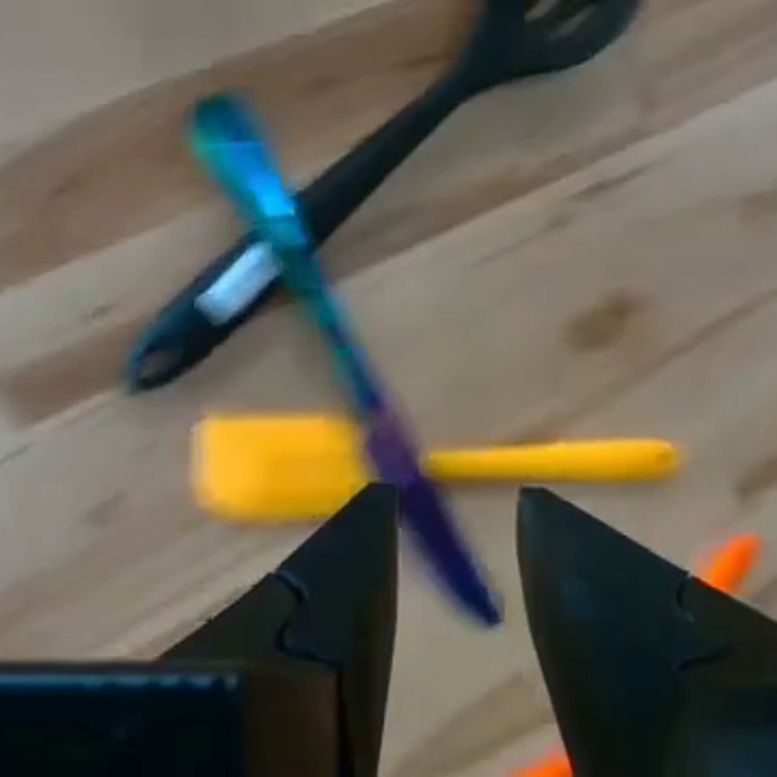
| the blue-and-purple handle distance (gripper tips) | 15.4 cm |
